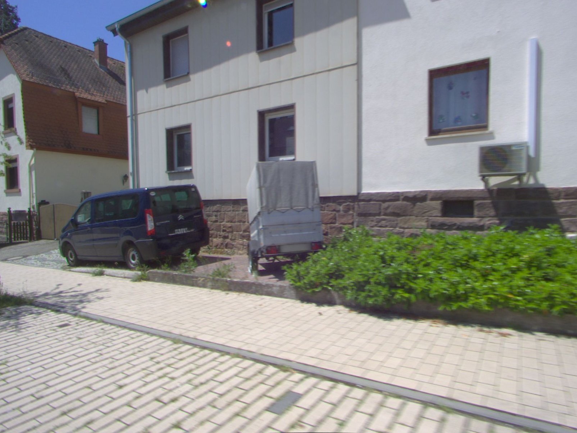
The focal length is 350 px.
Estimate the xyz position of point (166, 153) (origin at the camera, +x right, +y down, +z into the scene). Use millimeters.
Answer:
(-3911, -1935, 11742)

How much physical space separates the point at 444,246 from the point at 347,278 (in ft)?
5.14

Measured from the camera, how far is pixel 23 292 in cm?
705

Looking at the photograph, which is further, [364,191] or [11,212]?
[11,212]

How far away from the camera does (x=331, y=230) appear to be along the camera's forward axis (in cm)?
837

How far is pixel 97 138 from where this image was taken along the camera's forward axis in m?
19.1

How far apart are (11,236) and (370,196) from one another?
16.4 metres

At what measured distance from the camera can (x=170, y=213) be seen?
8577 millimetres

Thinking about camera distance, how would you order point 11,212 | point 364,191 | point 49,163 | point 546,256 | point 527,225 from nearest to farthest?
point 546,256, point 527,225, point 364,191, point 11,212, point 49,163

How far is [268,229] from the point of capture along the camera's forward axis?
6.49 metres

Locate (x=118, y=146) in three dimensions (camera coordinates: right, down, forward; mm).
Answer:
(-9203, -3657, 19957)

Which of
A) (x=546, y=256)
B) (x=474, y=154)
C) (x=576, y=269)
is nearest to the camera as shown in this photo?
(x=576, y=269)

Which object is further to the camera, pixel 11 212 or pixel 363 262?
pixel 11 212

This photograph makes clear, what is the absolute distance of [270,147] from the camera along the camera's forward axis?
988 cm

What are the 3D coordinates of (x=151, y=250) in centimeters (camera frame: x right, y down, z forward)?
(-307, 74, 819)

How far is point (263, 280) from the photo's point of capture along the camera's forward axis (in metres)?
6.51

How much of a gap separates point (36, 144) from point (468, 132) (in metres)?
17.8

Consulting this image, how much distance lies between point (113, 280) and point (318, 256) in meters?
4.78

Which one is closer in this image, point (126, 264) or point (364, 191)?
point (364, 191)

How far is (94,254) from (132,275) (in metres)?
2.40

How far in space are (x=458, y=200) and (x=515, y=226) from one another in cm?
110

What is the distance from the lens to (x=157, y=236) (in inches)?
325

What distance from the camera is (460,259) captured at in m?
4.55
